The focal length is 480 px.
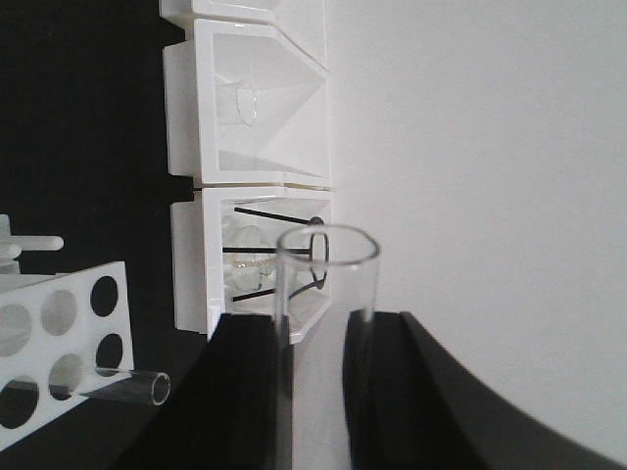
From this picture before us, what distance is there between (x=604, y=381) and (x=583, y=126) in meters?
0.310

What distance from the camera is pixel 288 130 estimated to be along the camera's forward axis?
0.651 metres

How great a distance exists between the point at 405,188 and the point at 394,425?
1.860ft

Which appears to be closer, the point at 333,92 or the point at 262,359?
the point at 262,359

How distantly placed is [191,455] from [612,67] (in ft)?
2.097

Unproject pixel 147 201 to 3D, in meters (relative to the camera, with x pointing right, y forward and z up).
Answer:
(-0.151, 0.442, 0.015)

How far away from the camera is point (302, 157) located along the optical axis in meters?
0.649

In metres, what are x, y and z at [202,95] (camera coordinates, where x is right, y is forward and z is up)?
(-0.102, 0.445, 0.113)

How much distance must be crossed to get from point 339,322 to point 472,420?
3.8 centimetres

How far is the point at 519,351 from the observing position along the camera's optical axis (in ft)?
2.011

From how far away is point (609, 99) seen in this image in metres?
0.559

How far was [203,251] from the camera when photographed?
45.9 cm

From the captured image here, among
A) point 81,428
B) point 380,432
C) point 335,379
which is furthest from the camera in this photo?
point 81,428

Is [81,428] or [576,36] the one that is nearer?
[81,428]

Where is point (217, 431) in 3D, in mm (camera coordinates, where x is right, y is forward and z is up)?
(-15, 74, -33)

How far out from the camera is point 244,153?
0.616m

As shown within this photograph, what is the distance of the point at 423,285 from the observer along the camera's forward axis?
2.081 feet

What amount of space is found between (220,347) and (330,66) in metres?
0.591

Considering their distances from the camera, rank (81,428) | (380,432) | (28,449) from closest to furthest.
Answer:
1. (380,432)
2. (28,449)
3. (81,428)

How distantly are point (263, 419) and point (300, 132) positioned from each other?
58.8 cm

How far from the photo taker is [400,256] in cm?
64.2

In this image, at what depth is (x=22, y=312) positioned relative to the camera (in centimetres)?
21.7

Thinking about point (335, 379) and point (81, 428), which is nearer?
point (335, 379)
